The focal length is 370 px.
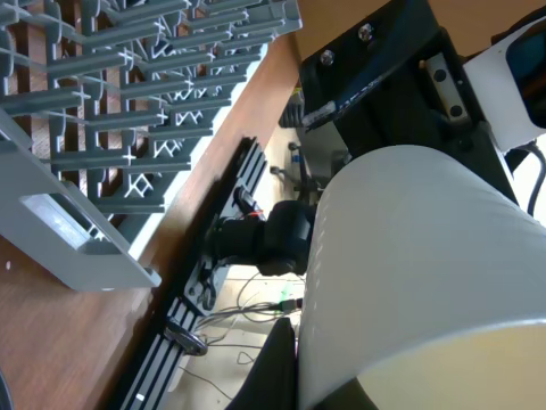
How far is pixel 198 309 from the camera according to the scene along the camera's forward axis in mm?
475

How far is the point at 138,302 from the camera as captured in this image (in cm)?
42.1

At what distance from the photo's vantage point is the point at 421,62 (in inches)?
6.95

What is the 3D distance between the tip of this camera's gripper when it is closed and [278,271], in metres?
0.37

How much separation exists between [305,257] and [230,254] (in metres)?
0.11

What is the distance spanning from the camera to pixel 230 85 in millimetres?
511

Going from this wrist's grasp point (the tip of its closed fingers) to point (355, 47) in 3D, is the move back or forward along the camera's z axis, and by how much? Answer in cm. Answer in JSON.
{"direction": "forward", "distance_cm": 6.4}

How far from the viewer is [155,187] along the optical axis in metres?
0.42

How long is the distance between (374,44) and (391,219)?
10.4cm

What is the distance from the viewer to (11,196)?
0.25 metres

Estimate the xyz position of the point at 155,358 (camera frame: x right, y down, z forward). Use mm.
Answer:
(-129, 169, 418)

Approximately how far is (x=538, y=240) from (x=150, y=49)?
438 millimetres

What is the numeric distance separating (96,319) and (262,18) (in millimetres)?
455

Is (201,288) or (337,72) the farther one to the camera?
(201,288)

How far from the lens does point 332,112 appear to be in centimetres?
14.3

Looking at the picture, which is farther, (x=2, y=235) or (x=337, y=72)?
(x=2, y=235)

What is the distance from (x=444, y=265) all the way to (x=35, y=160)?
0.754 ft

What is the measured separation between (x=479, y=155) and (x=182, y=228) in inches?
15.21

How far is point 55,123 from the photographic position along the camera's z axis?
31.8cm

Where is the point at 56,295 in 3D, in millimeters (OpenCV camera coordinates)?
(-188, 79, 337)

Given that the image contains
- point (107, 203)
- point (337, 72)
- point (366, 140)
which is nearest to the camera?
point (337, 72)

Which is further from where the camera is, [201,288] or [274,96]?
[274,96]

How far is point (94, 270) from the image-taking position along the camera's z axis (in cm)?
30.8

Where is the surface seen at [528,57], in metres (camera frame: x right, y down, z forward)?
(0.111, -0.064, 0.150)

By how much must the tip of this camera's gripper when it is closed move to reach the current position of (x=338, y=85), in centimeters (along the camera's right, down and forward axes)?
(2.0, -8.4, 5.8)

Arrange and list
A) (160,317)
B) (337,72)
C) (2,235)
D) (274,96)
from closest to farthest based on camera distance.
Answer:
1. (337,72)
2. (2,235)
3. (160,317)
4. (274,96)

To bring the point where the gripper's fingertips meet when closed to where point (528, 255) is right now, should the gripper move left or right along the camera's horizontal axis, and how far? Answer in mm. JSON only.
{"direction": "right", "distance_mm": 34}
